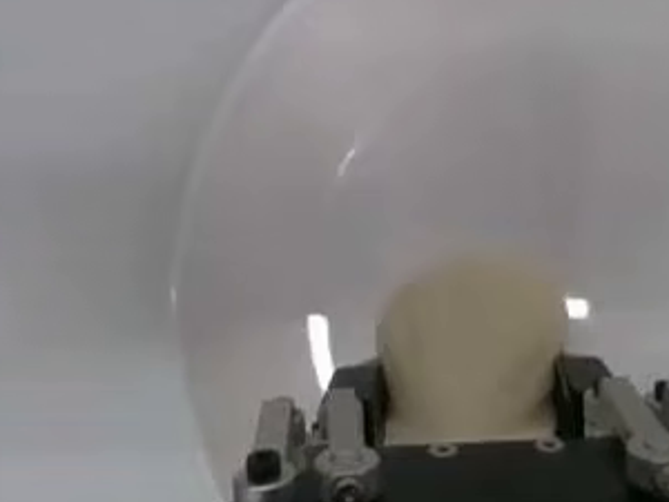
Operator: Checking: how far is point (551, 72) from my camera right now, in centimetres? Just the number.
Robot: 26.0
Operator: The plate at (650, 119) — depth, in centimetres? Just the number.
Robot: 26.1
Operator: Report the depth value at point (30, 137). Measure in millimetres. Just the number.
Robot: 282
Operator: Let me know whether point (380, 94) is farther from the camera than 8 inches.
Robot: Yes.
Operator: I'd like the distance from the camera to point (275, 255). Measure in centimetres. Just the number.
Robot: 27.1
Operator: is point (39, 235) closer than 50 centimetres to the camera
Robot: Yes.
